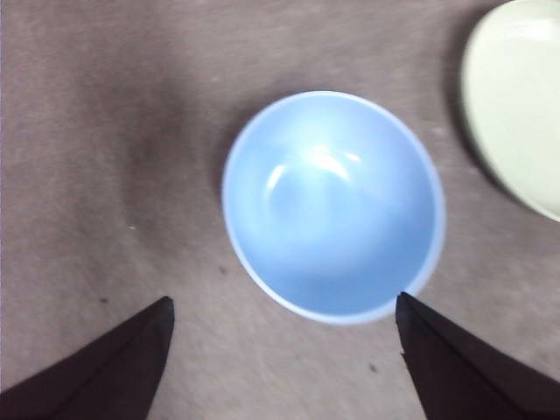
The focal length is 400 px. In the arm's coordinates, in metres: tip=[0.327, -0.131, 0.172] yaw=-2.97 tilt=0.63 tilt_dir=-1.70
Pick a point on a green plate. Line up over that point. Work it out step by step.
Green plate: pixel (510, 70)
Going straight down, the gripper lands at: (241, 307)
Error right in the image ~ 0.225 m
Error up in the image ~ 0.198 m
Image right, in the arm's axes = (cos(yaw), sin(yaw)) = (cos(-2.97), sin(-2.97)) = (-0.985, -0.171)
Image up, in the arm's axes = (-sin(yaw), cos(yaw)) = (0.171, -0.985)
Move = error right * image right + error up * image up = 0.225 * (-0.985, -0.171) + 0.198 * (0.171, -0.985) = (-0.188, -0.234) m
Goal = tip + move = (0.327, -0.131) + (-0.188, -0.234) = (0.139, -0.365) m
Length of the move = sqrt((-0.188)**2 + (-0.234)**2) = 0.300 m
Lined up already (within 0.02 m)? 0.300 >= 0.02, so no
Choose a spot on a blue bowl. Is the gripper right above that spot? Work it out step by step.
Blue bowl: pixel (333, 197)
Going straight down, the gripper lands at: (241, 307)
Error right in the image ~ 0.061 m
Error up in the image ~ 0.075 m
Image right, in the arm's axes = (cos(yaw), sin(yaw)) = (cos(-2.97), sin(-2.97)) = (-0.985, -0.171)
Image up, in the arm's axes = (-sin(yaw), cos(yaw)) = (0.171, -0.985)
Move = error right * image right + error up * image up = 0.061 * (-0.985, -0.171) + 0.075 * (0.171, -0.985) = (-0.047, -0.084) m
Goal = tip + move = (0.327, -0.131) + (-0.047, -0.084) = (0.280, -0.215) m
Length of the move = sqrt((-0.047)**2 + (-0.084)**2) = 0.096 m
Lined up (within 0.02 m)? 0.096 >= 0.02, so no
